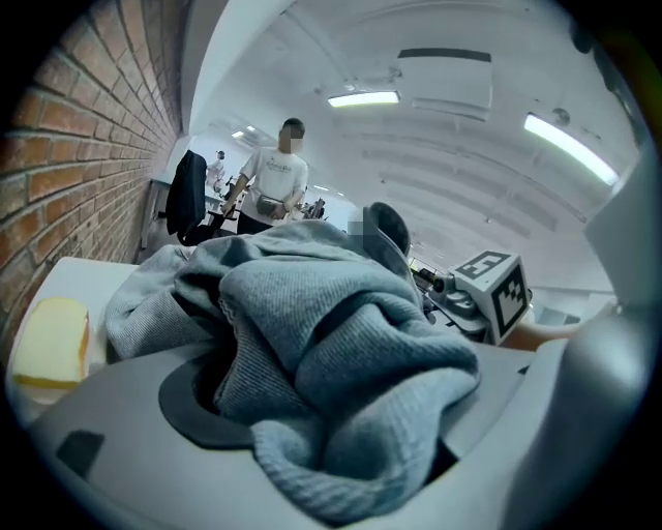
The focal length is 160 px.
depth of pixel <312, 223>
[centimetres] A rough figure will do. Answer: about 12 cm
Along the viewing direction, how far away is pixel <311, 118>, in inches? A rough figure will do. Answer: about 98 in
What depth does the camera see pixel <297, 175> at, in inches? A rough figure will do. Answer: about 44 in
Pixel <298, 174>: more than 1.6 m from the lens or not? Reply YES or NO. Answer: NO
